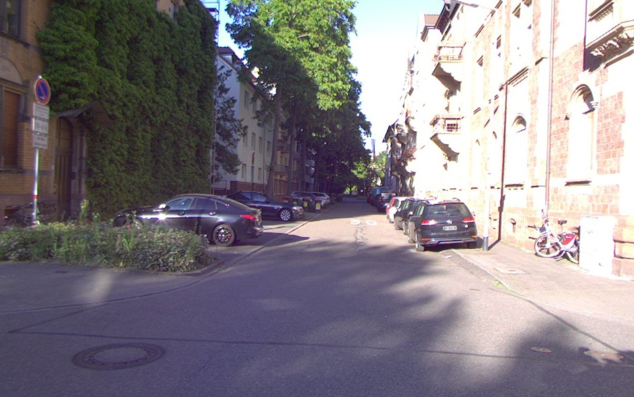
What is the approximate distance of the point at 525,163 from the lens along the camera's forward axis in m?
15.0

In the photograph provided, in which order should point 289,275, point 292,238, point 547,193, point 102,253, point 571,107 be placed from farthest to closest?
point 292,238 > point 547,193 > point 571,107 > point 102,253 > point 289,275

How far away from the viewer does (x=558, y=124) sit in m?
13.2

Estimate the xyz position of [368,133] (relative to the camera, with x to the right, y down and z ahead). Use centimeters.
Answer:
(703, -871, 6999)

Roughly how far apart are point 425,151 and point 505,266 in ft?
105

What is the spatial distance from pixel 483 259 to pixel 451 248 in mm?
2360

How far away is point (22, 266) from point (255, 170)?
41845mm

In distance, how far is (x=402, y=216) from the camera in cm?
1770

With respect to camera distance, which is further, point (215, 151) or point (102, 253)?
point (215, 151)

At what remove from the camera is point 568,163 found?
12758 mm

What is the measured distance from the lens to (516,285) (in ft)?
29.6

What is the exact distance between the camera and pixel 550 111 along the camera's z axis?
545 inches

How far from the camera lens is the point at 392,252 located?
12773mm

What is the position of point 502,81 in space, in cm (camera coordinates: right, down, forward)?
(649, -391, 1771)

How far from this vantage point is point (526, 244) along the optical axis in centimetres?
1427

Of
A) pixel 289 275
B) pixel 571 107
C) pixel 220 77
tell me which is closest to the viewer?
pixel 289 275

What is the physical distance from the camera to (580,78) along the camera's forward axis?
11791 millimetres

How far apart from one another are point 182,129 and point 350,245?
15966 millimetres

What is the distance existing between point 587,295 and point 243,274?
562 cm

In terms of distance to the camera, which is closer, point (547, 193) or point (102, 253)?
point (102, 253)

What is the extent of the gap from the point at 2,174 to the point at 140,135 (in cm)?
834

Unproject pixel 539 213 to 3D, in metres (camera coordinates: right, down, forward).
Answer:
(5.46, 0.36, 12.47)

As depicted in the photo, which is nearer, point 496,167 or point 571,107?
point 571,107
